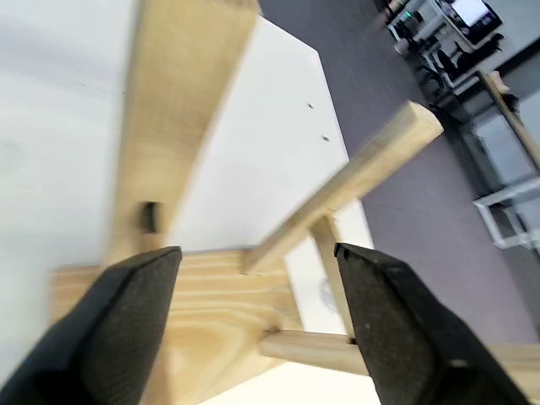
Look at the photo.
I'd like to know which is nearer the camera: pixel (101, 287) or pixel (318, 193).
pixel (101, 287)

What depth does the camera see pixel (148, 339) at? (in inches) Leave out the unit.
3.0

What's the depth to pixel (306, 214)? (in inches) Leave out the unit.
8.3

